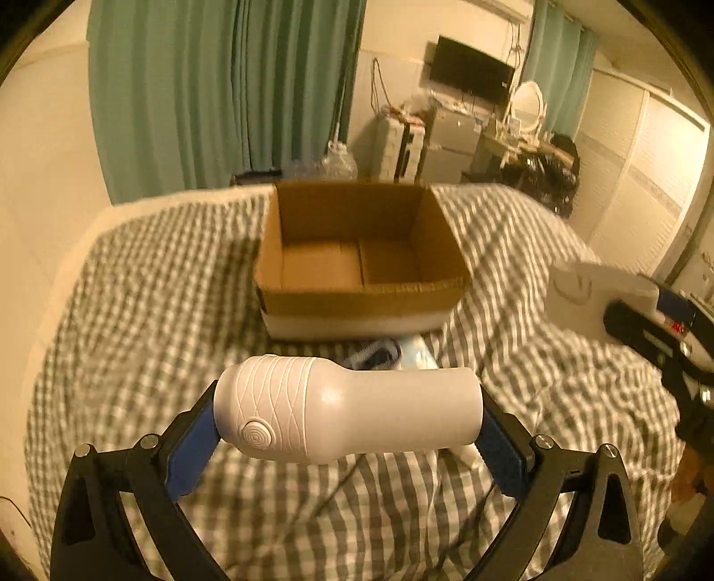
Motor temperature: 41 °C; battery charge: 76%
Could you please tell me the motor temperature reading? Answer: The motor temperature is 41 °C.
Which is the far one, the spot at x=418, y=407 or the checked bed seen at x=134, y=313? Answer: the checked bed seen at x=134, y=313
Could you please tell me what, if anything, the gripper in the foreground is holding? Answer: It is holding a pale, smooth, rounded object with a wavy raised pattern and a round spiral-like detail at one end.
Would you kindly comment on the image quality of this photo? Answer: The image is somewhat soft and blurry, with wide-angle distortion and dark corners.
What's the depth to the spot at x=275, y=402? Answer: roughly 3.3 inches
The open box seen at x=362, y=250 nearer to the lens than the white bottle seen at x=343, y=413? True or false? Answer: false
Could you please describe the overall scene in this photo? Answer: The photo looks across a bed with a checked cover in a lived-in room, with a cardboard box and a few smaller items on the bed. Green curtains hang at the back, and a dark wall-mounted screen, a cluttered desk area and pale sliding doors are towards the right. Parts of robotic grippers are visible in the foreground and at the right edge.
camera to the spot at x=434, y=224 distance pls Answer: roughly 13.8 inches
